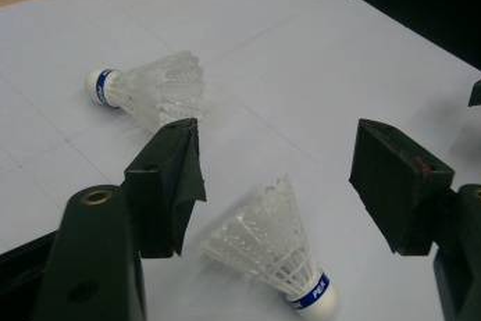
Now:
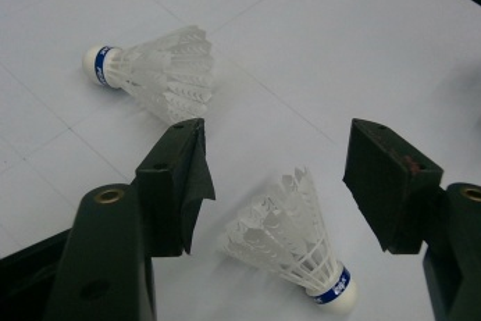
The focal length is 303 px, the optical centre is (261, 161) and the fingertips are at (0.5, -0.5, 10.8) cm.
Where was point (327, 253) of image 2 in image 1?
[306, 256]
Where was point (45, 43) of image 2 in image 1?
[52, 67]
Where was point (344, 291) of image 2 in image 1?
[323, 294]
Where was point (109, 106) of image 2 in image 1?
[106, 122]
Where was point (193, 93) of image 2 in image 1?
[186, 114]
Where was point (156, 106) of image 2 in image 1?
[150, 120]
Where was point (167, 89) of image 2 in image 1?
[161, 109]
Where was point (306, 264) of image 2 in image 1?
[285, 265]
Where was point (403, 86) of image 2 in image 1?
[381, 115]
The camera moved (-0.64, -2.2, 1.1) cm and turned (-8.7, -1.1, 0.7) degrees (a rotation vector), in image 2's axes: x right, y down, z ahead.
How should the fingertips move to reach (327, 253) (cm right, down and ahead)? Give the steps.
In image 1: (306, 256)
Lens distortion: small
Without the rotation = (306, 256) rotated by (8.7, 1.1, -0.7) degrees = (311, 207)
Disparity in y = 207 - 253 = -46 px
Pixels from centre = 207 - 161 = 46 px
Depth = (focal length × move down - pixels from centre × move ahead) / disparity = (303 × (-2.2) - 46 × 1.1) / (-46) = (-666.6 - 50.6) / (-46) = -717.2 / (-46) = 15.6 cm
Right of the camera = (x - centre x) × depth / focal length = (327 - 261) × 15.6 / 303 = 3.4 cm
Down from the camera = (y - centre y) × depth / focal length = (253 - 161) × 15.6 / 303 = 4.7 cm
Offset = (right, down, depth) - fingertips = (3.4, 4.7, 15.6) - (0.5, -0.5, 10.8) = (2.9, 5.2, 4.8) cm
Is that point where the fingertips would close? no
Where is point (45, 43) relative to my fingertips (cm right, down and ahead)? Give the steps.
In image 1: (52, 67)
Lens distortion: small
Without the rotation = (52, 67) rotated by (8.7, 1.1, -0.7) degrees = (47, 18)
Disparity in y = 18 - 43 = -25 px
Pixels from centre = 18 - 161 = -143 px
Depth = (focal length × move down - pixels from centre × move ahead) / disparity = (303 × (-2.2) - (-143) × 1.1) / (-25) = (-666.6 - (-157.3)) / (-25) = -509.3 / (-25) = 20.4 cm
Right of the camera ≈ -14.8 cm
Down from the camera ≈ -8.0 cm
Offset = (right, down, depth) - fingertips = (-14.8, -8.0, 20.4) - (0.5, -0.5, 10.8) = (-15.3, -7.5, 9.6) cm
Is that point where the fingertips would close? no
